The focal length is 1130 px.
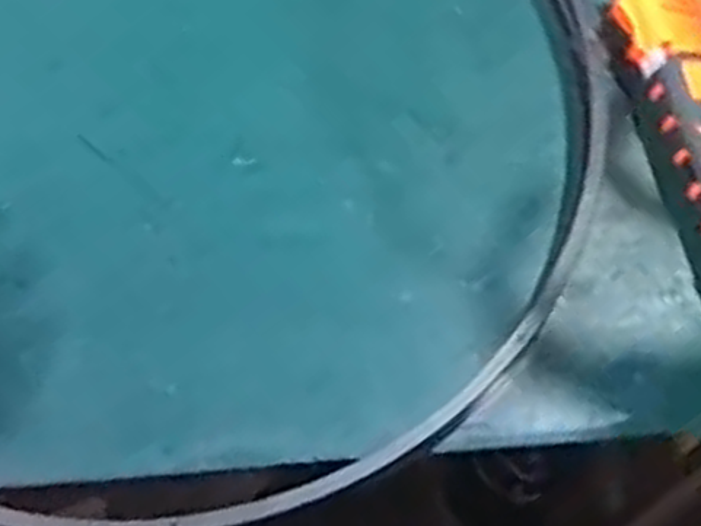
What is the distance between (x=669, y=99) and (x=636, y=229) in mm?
68

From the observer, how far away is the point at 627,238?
1.869 feet

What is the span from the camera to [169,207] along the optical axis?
569 millimetres

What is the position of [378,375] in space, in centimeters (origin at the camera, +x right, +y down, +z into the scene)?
(1.3, 5.2, 54.0)

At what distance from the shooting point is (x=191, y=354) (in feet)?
1.78

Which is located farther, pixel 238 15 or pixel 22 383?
pixel 238 15

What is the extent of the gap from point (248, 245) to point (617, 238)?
7.29 inches

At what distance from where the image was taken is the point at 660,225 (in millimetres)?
574

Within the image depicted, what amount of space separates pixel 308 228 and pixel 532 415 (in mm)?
141

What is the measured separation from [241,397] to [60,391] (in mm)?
82

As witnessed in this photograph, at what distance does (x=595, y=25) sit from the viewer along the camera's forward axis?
0.61 meters

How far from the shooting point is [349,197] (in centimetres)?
57.3

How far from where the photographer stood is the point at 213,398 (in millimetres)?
538

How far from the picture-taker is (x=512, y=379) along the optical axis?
54.3cm

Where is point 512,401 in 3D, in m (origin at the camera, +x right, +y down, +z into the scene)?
(0.076, 0.065, 0.539)

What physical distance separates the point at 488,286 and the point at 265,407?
12.2cm

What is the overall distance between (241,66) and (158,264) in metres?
0.12

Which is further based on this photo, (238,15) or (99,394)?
(238,15)

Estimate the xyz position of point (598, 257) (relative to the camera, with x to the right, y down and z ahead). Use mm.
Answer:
(124, -3, 563)

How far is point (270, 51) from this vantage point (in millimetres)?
618
